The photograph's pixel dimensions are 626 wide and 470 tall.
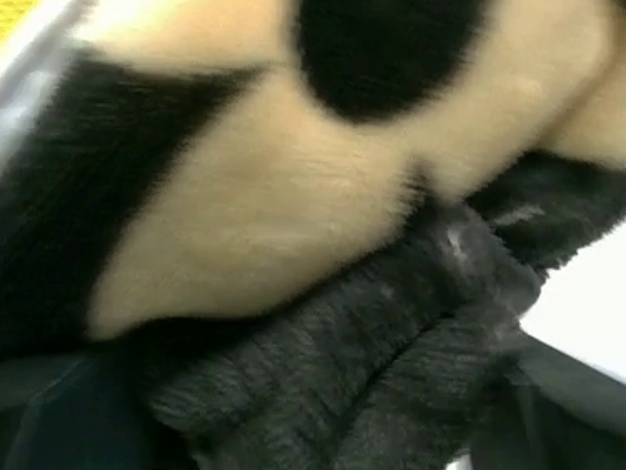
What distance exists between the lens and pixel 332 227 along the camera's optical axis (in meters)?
0.093

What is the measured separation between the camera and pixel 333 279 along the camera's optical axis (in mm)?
101

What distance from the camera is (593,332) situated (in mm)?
478

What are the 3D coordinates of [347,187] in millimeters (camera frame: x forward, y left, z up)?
(91, -5, 7)

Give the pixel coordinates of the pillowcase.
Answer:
(362, 365)

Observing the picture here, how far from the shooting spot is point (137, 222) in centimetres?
9.2

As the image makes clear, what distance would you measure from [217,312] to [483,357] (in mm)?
42

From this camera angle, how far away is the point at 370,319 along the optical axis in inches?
3.97

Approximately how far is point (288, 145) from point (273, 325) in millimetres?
30

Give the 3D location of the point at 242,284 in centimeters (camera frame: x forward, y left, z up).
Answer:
(9.8, 1.1, -0.7)

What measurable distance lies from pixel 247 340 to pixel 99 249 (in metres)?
0.027

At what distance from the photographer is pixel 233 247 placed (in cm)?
9.5

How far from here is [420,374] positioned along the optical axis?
0.333 ft

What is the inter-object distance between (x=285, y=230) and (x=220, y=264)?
0.036 ft

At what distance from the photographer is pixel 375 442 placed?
103 millimetres
